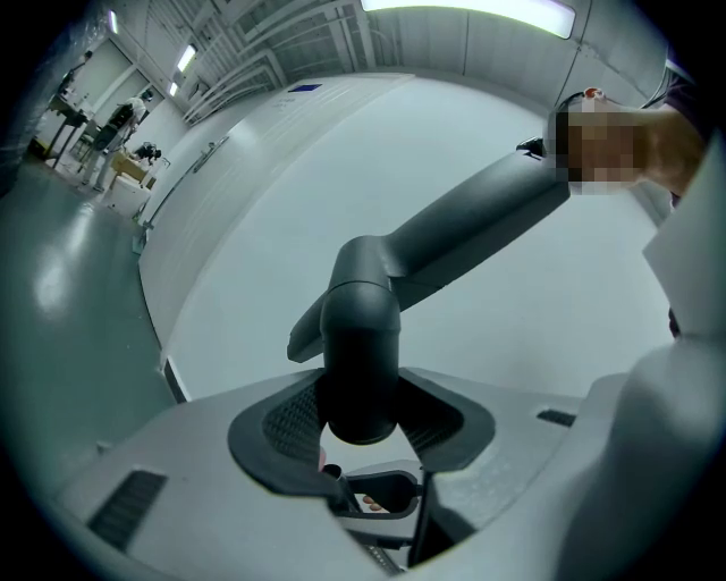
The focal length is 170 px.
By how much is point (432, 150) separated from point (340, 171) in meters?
0.320

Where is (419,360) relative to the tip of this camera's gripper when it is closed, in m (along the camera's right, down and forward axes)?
(0.114, 0.103, 0.233)

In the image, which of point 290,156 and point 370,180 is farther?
point 290,156

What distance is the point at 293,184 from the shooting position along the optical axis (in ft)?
1.689

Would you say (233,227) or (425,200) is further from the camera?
(233,227)

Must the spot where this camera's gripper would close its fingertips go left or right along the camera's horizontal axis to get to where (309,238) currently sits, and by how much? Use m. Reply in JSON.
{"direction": "left", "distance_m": 0.155}

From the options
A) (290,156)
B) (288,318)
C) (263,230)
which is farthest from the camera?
(290,156)

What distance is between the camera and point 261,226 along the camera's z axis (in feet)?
1.620

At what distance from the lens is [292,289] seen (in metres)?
0.429

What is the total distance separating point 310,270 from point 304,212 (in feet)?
0.623

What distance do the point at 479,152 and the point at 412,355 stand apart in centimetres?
69.5

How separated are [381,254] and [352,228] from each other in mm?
351

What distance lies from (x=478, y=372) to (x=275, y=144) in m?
1.142

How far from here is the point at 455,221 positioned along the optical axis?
98mm

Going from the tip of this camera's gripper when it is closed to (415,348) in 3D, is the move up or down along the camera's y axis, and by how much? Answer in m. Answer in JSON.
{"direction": "down", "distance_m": 0.079}

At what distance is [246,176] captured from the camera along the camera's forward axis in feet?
1.930

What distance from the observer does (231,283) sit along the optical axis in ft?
1.538

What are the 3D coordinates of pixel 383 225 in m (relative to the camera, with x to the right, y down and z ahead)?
(0.055, -0.161, 0.422)

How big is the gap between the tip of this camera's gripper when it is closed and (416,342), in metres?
0.273

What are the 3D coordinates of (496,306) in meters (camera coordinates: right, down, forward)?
(0.308, 0.044, 0.334)

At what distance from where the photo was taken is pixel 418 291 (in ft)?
0.386

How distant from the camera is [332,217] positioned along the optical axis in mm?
453

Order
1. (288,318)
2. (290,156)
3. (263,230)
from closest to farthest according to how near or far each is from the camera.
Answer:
(288,318), (263,230), (290,156)

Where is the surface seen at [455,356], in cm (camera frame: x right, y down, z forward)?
(20.4, 15.2, 33.4)

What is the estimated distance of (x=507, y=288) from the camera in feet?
1.100

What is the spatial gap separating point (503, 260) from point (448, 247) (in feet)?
1.255

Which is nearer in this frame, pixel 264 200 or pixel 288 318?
pixel 288 318
